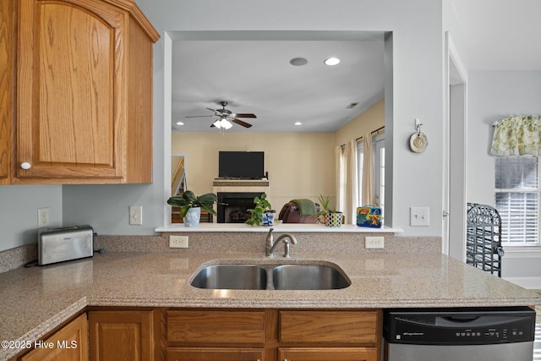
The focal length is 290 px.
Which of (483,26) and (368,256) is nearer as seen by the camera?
(368,256)

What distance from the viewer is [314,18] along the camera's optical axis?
5.82ft

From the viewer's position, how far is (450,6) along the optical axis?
219 centimetres

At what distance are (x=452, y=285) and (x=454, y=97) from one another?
2130mm

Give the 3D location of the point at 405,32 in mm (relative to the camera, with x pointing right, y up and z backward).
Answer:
(825, 905, -1781)

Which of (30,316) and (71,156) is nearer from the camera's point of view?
(30,316)

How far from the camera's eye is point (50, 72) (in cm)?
121

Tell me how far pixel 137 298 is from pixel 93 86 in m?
0.94

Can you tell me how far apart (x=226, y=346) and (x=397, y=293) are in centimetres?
71

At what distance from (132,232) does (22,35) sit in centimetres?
110

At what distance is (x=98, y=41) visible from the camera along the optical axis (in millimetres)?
1318

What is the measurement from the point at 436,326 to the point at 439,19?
1725mm

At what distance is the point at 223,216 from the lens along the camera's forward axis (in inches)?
272

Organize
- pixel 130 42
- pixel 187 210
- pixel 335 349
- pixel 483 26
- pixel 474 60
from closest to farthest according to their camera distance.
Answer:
pixel 335 349 < pixel 130 42 < pixel 187 210 < pixel 483 26 < pixel 474 60

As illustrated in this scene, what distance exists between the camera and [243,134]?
713 cm

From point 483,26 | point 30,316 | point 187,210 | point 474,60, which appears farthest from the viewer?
point 474,60

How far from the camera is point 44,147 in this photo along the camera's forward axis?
47.1 inches

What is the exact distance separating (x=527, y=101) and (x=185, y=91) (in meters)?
4.25

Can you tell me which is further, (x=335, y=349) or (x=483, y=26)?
(x=483, y=26)

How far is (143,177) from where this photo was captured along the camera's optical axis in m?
1.63

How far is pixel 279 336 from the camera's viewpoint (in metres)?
1.15

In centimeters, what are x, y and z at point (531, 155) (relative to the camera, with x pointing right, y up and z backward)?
(304, 30, -340)

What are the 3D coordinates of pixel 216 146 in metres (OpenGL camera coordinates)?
(-1.32, 0.83, -7.18)
